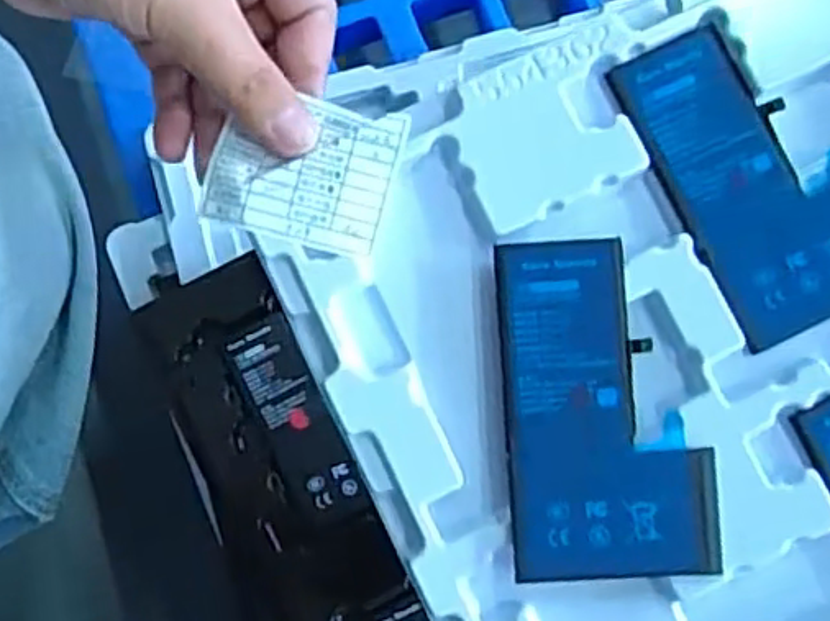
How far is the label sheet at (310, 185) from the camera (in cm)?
30.0
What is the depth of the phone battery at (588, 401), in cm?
28.8
